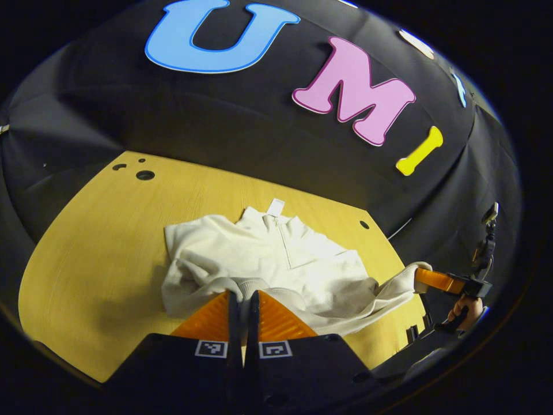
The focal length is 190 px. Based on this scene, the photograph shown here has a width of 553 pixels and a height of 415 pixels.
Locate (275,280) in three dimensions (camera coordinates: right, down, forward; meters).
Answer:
(0.002, 0.155, 0.322)

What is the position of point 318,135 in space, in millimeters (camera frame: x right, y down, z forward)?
(126, -226, 474)

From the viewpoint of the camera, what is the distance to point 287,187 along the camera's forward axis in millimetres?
668

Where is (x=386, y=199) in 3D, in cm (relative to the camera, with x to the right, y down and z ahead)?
(49.7, -4.4, 71.8)

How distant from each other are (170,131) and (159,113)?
75mm

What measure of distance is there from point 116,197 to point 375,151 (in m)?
0.743

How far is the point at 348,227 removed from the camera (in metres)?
0.641

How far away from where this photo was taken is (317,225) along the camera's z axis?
0.567 meters

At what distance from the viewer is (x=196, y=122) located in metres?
0.408

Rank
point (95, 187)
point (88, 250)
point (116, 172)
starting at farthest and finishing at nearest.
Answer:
point (116, 172) > point (95, 187) > point (88, 250)

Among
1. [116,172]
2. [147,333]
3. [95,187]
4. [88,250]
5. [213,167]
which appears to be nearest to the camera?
[147,333]

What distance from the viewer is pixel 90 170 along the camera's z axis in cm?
30.7

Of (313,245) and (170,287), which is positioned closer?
(170,287)

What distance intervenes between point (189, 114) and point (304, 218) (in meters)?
0.471

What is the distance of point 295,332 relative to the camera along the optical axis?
7.9cm

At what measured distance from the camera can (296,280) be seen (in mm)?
346

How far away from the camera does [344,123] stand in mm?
433

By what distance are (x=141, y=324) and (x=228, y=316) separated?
20.8cm

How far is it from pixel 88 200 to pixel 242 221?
15.31 inches

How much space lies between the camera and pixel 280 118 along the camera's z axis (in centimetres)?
41.9

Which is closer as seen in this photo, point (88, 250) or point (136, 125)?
point (88, 250)

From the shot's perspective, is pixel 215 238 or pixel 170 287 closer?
pixel 170 287

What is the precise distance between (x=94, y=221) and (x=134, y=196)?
125 millimetres
